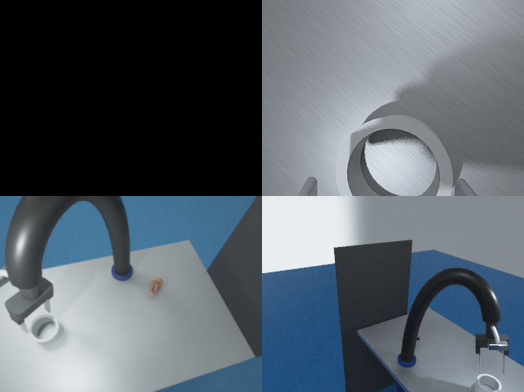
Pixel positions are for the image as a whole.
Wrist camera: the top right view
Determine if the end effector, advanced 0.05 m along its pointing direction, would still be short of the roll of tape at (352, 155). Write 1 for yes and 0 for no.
1
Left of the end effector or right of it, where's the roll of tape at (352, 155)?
Left.
